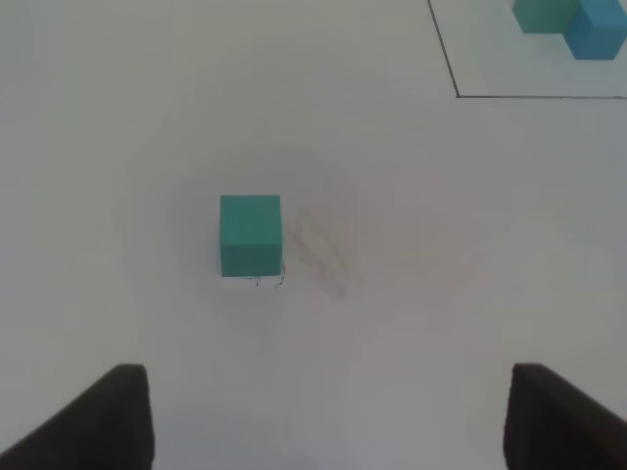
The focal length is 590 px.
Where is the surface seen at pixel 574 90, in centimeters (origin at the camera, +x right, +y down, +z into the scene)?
(24.6, -14.3, 57.8)

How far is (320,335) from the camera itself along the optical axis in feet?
1.313

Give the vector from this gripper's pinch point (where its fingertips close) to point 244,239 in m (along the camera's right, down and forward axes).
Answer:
(-0.050, -0.030, 0.250)

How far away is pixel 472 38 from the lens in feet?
1.988

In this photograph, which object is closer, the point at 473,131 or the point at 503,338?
the point at 503,338

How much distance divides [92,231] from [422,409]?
0.259 metres

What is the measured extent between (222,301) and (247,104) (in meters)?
0.195

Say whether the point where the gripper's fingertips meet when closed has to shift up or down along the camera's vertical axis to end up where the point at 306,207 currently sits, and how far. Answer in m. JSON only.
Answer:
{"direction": "up", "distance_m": 0.055}

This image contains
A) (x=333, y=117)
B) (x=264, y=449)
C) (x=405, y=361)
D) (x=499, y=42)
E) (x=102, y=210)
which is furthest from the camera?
(x=499, y=42)

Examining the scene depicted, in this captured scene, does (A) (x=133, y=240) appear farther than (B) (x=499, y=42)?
No

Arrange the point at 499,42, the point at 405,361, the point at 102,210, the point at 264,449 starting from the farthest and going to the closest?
the point at 499,42, the point at 102,210, the point at 405,361, the point at 264,449

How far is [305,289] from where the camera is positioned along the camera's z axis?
418 mm

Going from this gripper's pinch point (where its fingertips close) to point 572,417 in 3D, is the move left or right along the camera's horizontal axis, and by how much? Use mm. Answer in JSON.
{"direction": "right", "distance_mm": 38}

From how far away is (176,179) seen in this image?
0.463m

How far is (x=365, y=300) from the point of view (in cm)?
41.9

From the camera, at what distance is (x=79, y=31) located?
547mm

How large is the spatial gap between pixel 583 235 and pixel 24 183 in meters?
0.431

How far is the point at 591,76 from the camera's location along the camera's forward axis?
0.593 metres

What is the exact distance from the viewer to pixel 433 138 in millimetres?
520

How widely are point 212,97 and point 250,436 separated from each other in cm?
29.5

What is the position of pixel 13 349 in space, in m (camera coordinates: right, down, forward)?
(-0.190, 0.069, 0.373)

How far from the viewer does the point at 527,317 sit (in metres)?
0.427

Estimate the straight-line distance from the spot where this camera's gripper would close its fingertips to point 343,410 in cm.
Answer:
26.1

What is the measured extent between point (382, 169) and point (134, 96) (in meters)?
0.219

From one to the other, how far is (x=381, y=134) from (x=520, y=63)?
0.184 meters

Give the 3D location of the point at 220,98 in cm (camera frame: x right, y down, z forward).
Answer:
(-8.5, -12.2, 51.9)

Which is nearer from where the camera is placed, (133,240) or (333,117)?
(133,240)
